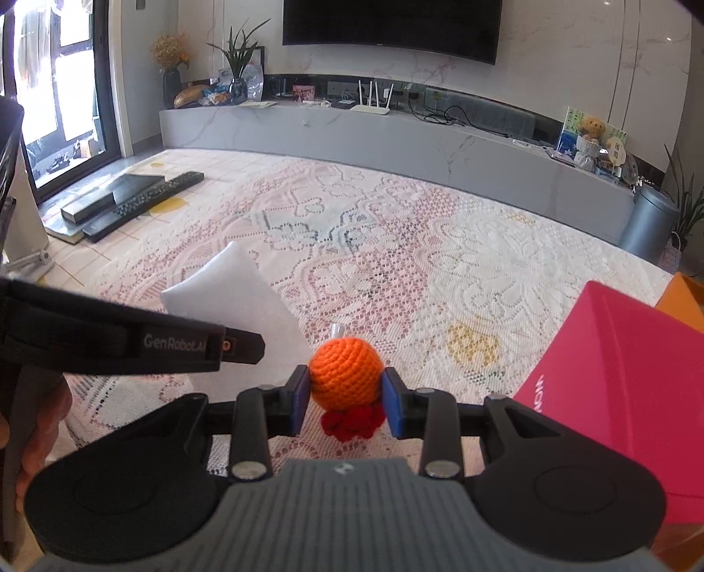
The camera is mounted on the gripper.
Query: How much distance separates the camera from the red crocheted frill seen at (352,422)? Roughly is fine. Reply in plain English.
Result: The distance between the lens and the red crocheted frill seen at (352,422) is 0.14 m.
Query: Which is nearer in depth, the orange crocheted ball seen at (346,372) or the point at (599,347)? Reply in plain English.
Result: Depth-wise, of the orange crocheted ball seen at (346,372) and the point at (599,347), the nearer is the point at (599,347).
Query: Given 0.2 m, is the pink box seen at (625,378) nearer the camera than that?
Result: yep
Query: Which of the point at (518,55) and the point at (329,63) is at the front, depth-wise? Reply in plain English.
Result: When the point at (518,55) and the point at (329,63) are compared by distance to the camera, the closer is the point at (518,55).
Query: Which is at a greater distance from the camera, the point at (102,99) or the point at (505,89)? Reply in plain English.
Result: Of the point at (102,99) and the point at (505,89), the one farther from the camera is the point at (102,99).
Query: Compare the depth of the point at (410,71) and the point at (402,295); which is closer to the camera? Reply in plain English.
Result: Weighing the point at (410,71) against the point at (402,295) for camera distance, the nearer is the point at (402,295).
